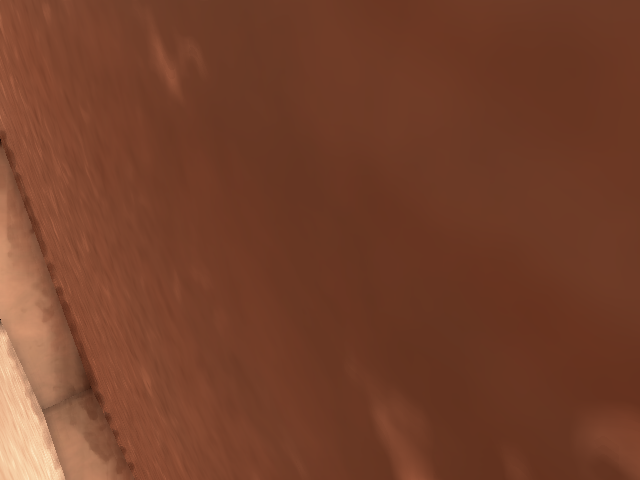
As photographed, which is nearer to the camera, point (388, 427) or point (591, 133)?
point (591, 133)

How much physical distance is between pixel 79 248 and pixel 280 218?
2.360 ft

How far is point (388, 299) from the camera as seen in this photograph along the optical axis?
16.3 cm

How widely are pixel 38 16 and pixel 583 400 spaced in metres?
0.558

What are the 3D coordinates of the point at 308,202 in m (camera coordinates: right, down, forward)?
(-0.005, -0.015, 0.184)

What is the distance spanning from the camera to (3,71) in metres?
0.846

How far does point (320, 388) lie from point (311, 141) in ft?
0.410

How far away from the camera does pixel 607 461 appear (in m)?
0.115

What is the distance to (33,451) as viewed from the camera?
107.3 centimetres

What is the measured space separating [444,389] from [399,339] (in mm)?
22

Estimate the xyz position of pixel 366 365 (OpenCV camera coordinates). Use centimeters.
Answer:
(1.9, 5.1, 18.9)

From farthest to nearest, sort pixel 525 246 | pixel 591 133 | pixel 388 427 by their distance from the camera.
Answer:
pixel 388 427 → pixel 525 246 → pixel 591 133

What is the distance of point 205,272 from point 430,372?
19.3cm

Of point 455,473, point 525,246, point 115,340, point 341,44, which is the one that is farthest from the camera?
point 115,340

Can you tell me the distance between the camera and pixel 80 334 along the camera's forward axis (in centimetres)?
150.2

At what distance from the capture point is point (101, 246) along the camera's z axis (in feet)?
2.013

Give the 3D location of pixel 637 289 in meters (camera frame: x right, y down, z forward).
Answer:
(0.066, 0.010, 0.096)

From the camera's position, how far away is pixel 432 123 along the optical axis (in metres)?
0.124

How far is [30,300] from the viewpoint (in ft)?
5.808

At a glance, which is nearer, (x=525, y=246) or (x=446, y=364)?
(x=525, y=246)

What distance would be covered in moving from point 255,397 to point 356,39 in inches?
9.78

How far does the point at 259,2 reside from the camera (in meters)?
0.167
